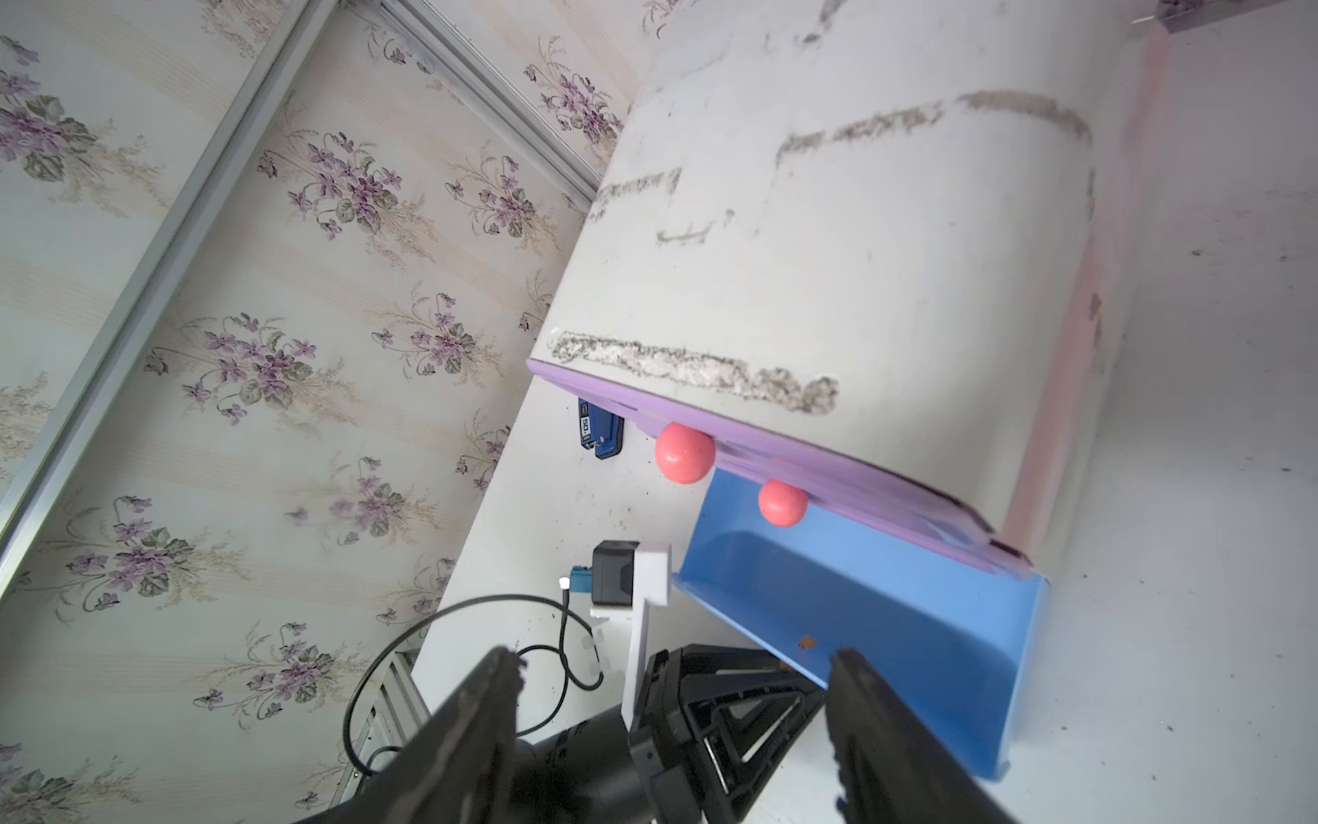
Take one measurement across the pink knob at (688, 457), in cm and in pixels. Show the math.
Actual size ~ 2.2 cm
Opposite edges: (656, 444), (711, 467)
Apparent size = sqrt((711 - 656)**2 + (467 - 444)**2) = 60 px
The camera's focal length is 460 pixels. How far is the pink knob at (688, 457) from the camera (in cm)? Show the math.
Depth = focal length * actual size / apparent size = 460 * 2.2 / 60 = 16.9 cm
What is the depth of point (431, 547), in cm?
68.3
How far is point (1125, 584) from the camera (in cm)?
22.4
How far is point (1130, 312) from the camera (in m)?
0.257
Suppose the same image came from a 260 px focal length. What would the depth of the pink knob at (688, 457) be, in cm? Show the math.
Depth = focal length * actual size / apparent size = 260 * 2.2 / 60 = 9.5 cm
